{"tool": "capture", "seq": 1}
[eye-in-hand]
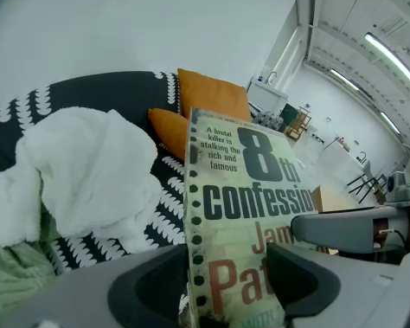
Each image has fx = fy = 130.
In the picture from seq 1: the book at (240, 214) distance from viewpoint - 95 mm
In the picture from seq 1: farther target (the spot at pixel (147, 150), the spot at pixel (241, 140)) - the spot at pixel (147, 150)
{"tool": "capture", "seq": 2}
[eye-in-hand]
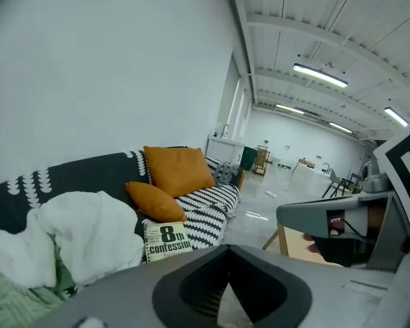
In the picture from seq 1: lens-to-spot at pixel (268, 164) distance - 125 mm
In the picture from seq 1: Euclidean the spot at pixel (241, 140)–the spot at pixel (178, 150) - 340 mm
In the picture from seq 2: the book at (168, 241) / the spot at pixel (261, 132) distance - 5166 mm
